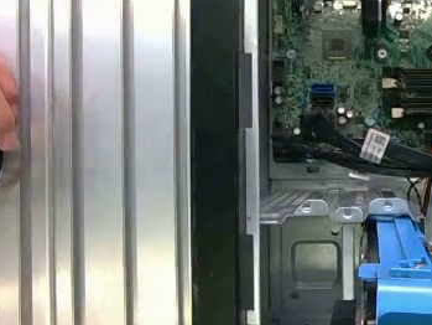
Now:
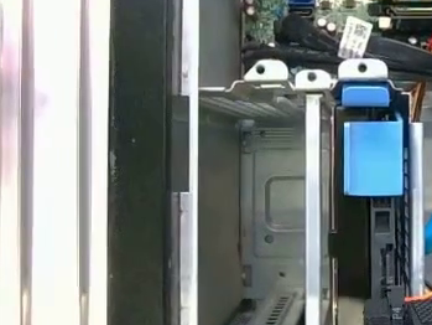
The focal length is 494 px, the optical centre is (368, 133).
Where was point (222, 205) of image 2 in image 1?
hidden
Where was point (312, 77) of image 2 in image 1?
[348, 212]
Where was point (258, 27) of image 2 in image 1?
[284, 112]
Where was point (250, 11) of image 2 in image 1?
[278, 100]
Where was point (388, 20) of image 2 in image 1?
[400, 111]
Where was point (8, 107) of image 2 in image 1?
[61, 179]
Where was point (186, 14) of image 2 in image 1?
[248, 169]
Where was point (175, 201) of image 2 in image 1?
[243, 318]
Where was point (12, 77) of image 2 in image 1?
[65, 153]
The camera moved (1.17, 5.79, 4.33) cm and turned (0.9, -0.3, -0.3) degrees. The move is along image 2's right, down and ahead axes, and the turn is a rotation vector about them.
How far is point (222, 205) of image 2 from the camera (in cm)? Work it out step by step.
Match in image 1: hidden, so can't triangulate
Estimated depth ≈ 27.7 cm
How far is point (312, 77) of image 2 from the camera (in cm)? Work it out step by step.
Match in image 1: (348, 212)
Lens distortion: small
Without the rotation = (348, 212) rotated by (-0.9, 0.3, 0.3) degrees = (350, 220)
Parallax in y = 220 − 77 = 143 px
Pixels from centre = 220 − 133 = 87 px
Depth = (focal length × move down − pixels from centre × move ahead) / parallax = (494 × 5.79 − 87 × 4.33) / 143 = (2860.26 − 376.71) / 143 = 2483.55 / 143 = 17.4 cm
